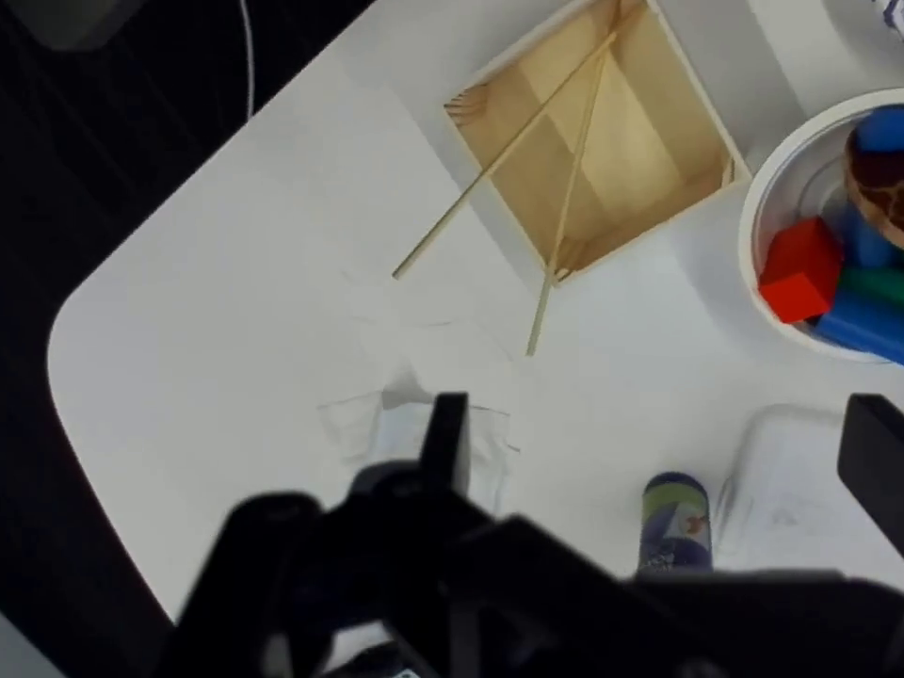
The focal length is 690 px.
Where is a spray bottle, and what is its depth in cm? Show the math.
Position in the image: (676, 527)
Endpoints: (642, 522), (710, 521)
Apparent span = √((710 − 642)² + (522 − 521)²) = 68 px
Actual span ≈ 4.9 cm
Depth = focal length × actual span / apparent span = 690 × 4.9 / 68 = 49.7 cm
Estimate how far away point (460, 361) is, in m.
0.535
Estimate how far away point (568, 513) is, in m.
0.575
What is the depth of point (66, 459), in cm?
180.4
